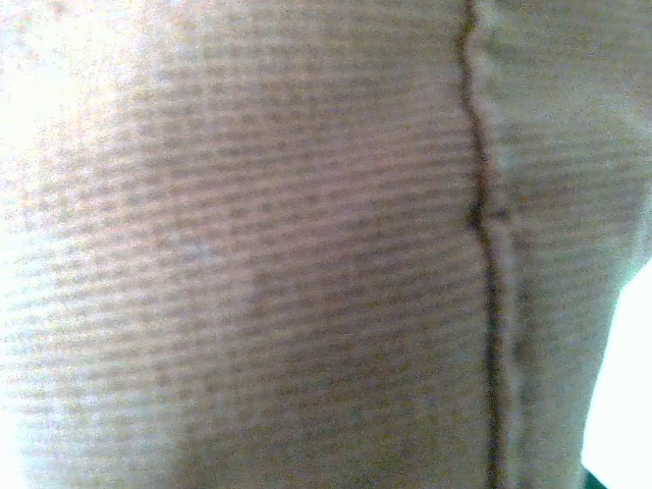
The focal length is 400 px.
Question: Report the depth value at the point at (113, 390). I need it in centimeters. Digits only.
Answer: 5.5

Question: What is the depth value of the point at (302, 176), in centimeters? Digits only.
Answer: 5.8

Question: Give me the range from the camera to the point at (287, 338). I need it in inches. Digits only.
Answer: 2.2

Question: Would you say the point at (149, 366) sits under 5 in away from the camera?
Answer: yep

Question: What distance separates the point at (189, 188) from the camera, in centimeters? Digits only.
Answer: 5.6

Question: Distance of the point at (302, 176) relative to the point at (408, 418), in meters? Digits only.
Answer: 0.039

